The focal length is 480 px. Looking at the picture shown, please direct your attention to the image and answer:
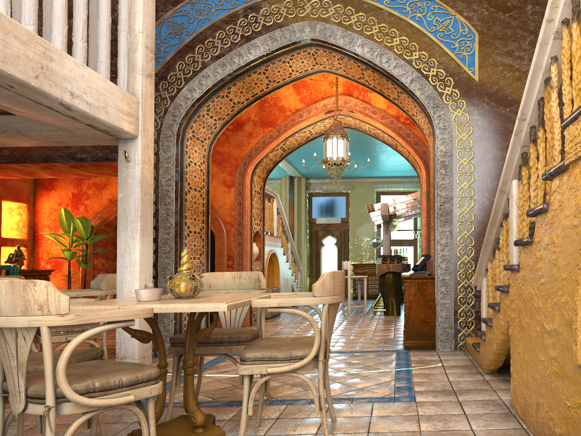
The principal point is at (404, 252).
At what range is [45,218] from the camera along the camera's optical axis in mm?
9871

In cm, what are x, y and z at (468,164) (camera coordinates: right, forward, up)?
(84, 682, 125)

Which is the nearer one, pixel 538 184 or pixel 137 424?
pixel 538 184

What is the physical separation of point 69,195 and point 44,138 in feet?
20.9

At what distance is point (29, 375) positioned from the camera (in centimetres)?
254

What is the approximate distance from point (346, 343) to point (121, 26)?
4.95 meters

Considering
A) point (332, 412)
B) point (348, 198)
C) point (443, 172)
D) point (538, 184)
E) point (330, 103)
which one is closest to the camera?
point (538, 184)

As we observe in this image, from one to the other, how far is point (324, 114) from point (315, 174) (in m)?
7.15

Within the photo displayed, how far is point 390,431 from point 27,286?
2374mm

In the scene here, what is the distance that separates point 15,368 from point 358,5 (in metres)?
6.20

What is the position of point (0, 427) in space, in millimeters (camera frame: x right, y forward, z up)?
(-2053, 2458, -890)

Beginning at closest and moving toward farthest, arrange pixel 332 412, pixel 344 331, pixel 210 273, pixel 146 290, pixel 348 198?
1. pixel 146 290
2. pixel 332 412
3. pixel 210 273
4. pixel 344 331
5. pixel 348 198

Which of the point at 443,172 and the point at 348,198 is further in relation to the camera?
the point at 348,198

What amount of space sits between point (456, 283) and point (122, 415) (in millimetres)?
4214

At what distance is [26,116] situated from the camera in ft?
13.5

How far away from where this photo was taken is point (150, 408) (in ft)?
8.55

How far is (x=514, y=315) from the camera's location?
387cm

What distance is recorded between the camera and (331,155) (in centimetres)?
889

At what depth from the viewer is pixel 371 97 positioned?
32.5ft

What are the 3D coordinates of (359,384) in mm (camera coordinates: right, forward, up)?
(-458, 4890, -1335)

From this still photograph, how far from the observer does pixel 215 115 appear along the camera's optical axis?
7386 millimetres

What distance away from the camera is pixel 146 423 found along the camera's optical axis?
8.47ft

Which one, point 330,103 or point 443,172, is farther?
point 330,103
